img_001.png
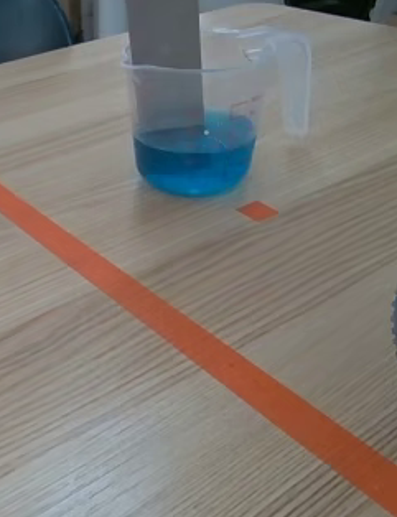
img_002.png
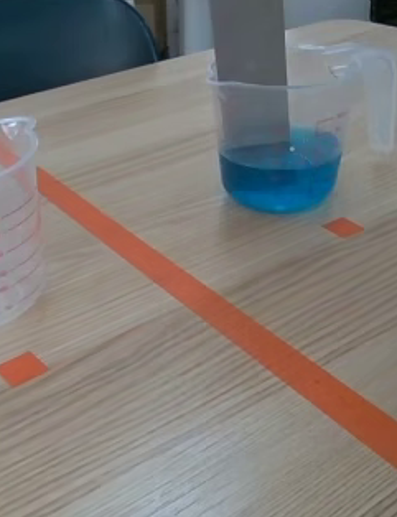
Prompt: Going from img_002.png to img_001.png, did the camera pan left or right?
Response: right

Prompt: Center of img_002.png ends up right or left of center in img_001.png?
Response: left

